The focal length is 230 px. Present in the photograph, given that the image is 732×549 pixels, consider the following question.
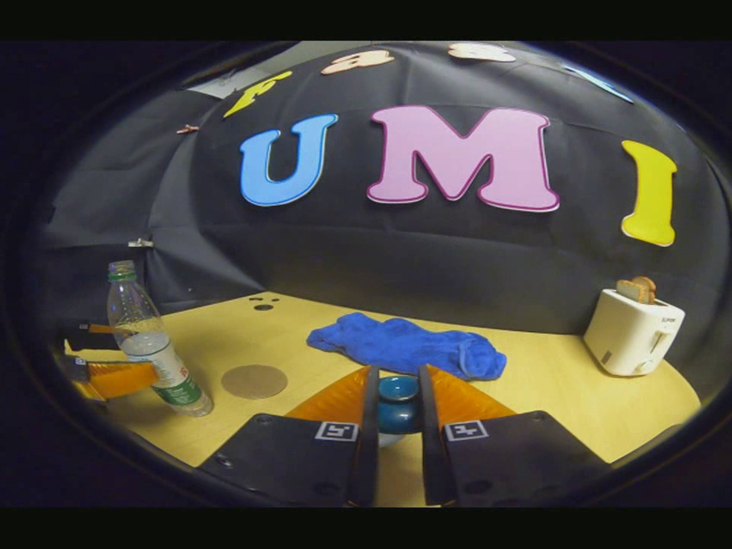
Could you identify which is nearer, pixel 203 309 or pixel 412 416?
pixel 412 416

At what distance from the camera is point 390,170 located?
410 mm

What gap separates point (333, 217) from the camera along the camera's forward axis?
504mm

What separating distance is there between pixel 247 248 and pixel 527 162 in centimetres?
76.7

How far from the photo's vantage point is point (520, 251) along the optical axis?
14.29 inches

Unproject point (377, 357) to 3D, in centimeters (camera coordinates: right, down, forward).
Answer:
(1.5, 14.2, 32.8)

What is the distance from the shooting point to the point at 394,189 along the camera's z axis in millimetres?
422

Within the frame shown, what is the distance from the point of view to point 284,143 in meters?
0.479

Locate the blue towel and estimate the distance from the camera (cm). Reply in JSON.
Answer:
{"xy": [403, 345], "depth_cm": 36.7}

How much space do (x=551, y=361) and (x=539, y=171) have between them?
1.340 feet

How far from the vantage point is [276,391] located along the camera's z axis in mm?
251

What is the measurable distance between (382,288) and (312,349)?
0.227m

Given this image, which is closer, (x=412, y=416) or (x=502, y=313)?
(x=412, y=416)

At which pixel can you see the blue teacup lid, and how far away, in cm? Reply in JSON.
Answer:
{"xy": [396, 403], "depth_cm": 10.2}

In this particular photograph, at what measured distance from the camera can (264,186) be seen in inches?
21.56

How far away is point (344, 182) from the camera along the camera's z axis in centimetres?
46.1

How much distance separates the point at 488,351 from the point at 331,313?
1.233ft

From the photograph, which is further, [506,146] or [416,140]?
[416,140]

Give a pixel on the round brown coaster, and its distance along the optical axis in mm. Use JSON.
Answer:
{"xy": [255, 380], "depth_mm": 267}

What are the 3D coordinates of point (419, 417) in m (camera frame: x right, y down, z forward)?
(0.025, 0.083, 0.094)

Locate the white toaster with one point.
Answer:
[632, 329]
